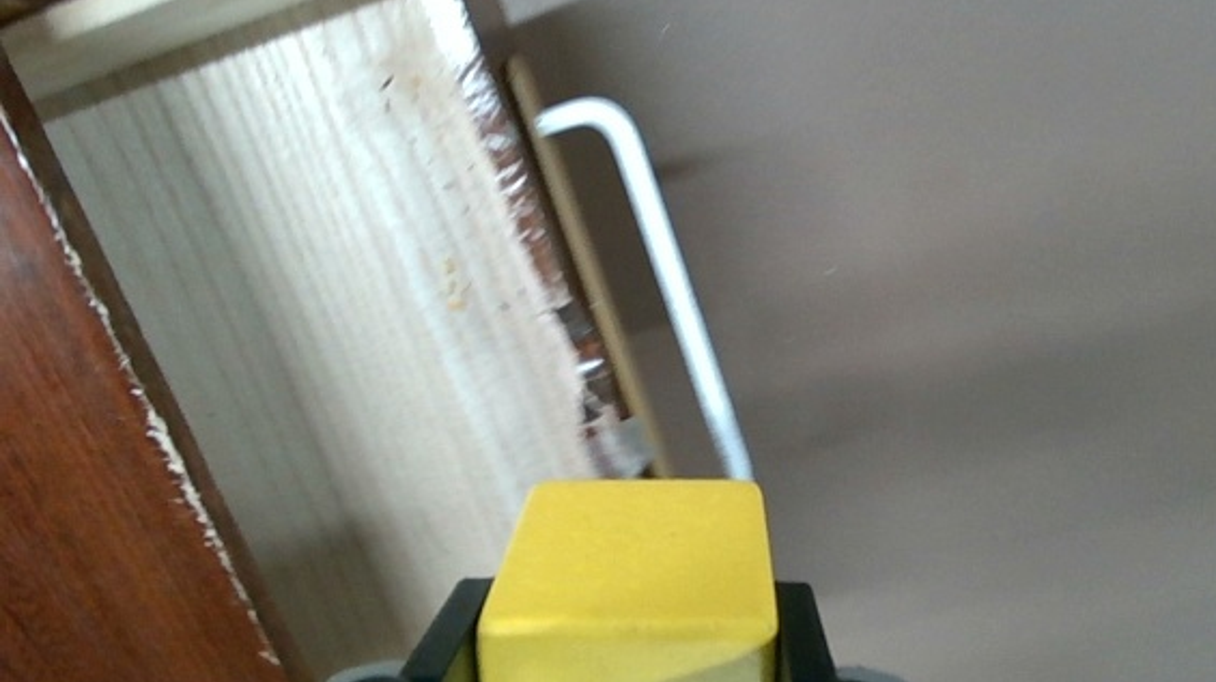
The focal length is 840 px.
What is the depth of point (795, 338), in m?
0.459
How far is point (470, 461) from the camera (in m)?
0.356
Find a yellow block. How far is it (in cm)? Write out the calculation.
Pixel: (629, 635)
Edges: (478, 659), (775, 659)
Span in the image = 775 - 478 = 297 px
True span ≈ 4.7 cm
Distance = focal length * true span / span in the image = 840 * 4.7 / 297 = 13.3 cm
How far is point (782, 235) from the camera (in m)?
0.445
